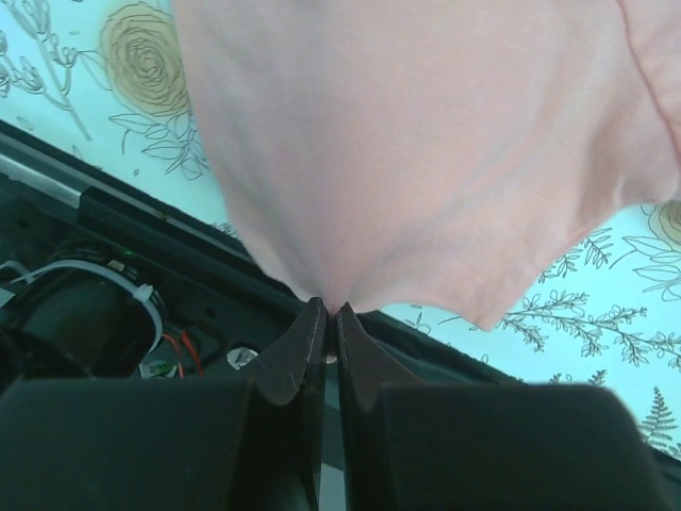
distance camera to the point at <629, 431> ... 3.1 cm
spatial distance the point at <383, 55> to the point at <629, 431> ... 13.7 cm
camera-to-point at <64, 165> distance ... 18.7 cm
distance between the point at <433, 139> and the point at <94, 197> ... 15.9 cm
